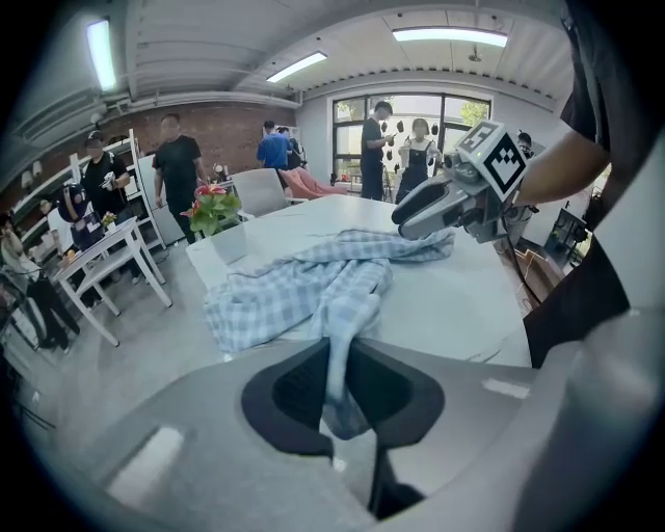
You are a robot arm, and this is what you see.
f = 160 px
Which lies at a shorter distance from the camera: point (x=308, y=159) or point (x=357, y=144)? Point (x=357, y=144).
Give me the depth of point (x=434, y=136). 2.35 m.
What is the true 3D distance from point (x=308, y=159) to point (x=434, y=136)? 3.23 m.
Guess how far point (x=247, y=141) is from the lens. 2.84 m.
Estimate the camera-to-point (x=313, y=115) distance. 3.21 m.
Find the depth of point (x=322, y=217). 0.48 m.
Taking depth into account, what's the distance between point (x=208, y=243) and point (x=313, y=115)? 4.71 m.
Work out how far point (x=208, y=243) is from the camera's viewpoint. 0.34 m.
